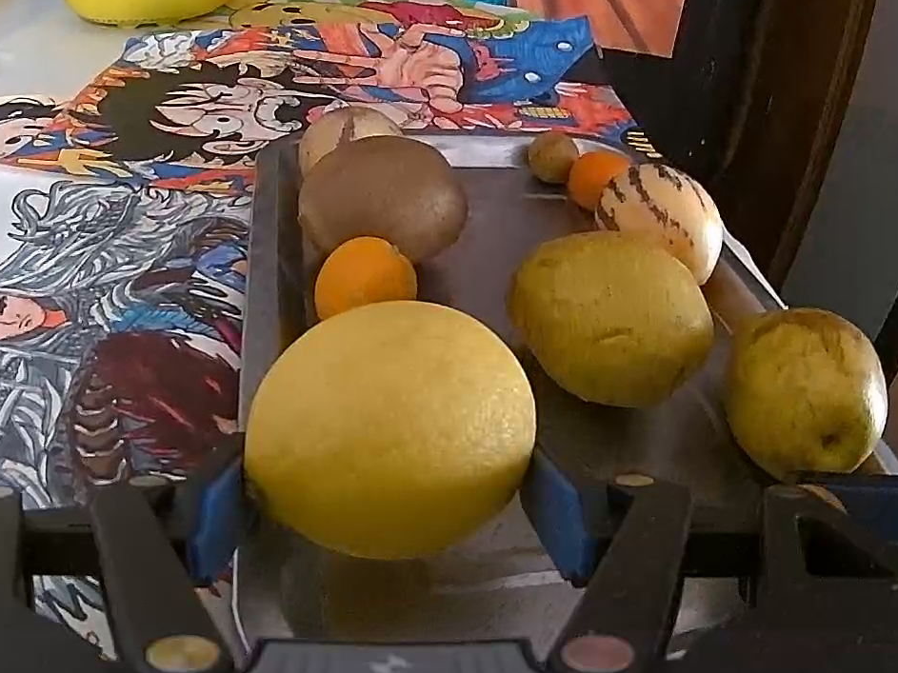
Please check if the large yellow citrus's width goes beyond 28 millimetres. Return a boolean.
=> true
